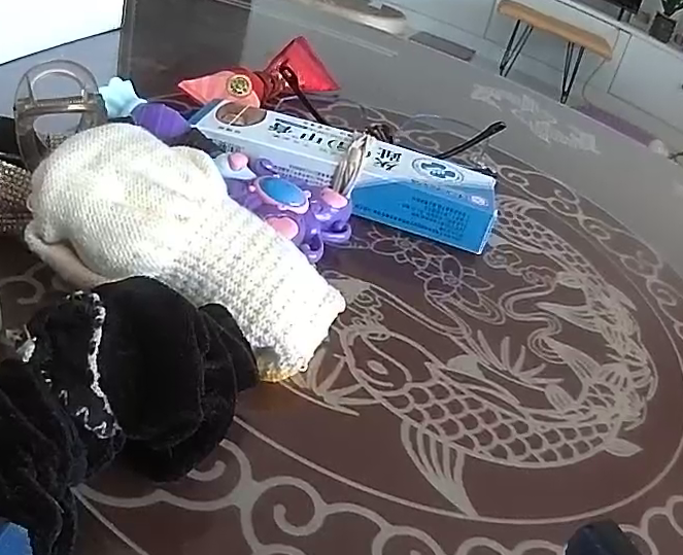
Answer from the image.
Query: How far from the camera would you say pixel <101, 299> is? In cm, please.
Result: Approx. 13.8 cm
Query: what depth is the purple toy seen at <292, 204> at
In cm, please.
Result: Approx. 24.2 cm
Query: I want to know how far pixel <219, 147> is from the camera. In cm, please.
Result: Approx. 25.9 cm
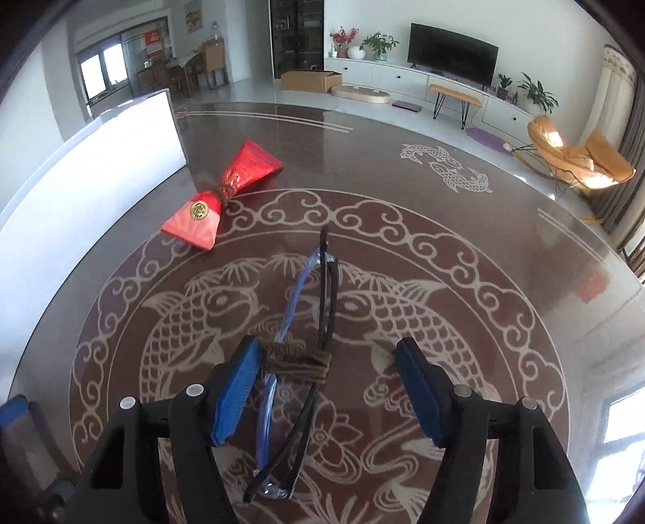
Query: How far from the camera would you say the dark patterned table seen at <524, 225> is? In cm, please.
Result: Approx. 18.6 cm
Query: what depth is pixel <402, 365> at
In cm, please.
Result: Approx. 10.2 cm
Query: I want to know how far the red tied pouch seen at <219, 197> is from the camera. In cm, please.
Result: Approx. 16.2 cm
